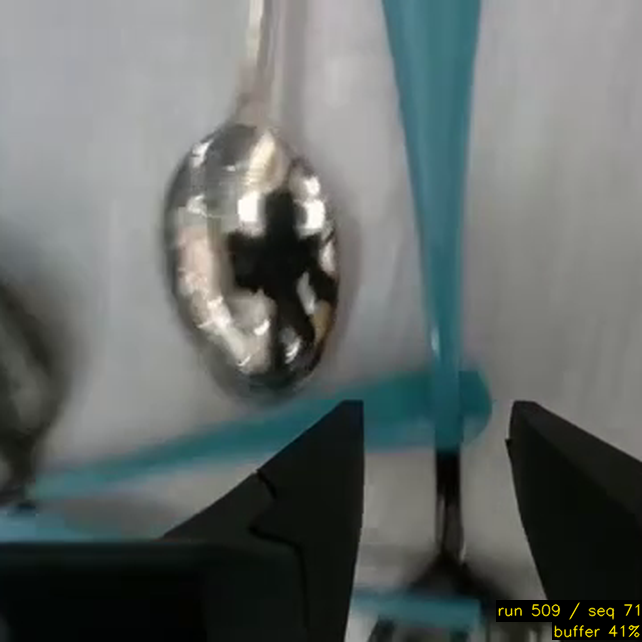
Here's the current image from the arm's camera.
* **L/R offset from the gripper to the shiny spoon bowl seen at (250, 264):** Left by 36 mm.
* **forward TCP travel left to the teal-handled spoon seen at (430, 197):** 16 mm.
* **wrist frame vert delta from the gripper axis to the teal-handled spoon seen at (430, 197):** Up by 41 mm.
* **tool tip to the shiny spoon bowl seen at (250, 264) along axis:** 12 mm.
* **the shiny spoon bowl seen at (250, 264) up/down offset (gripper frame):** Up by 28 mm.
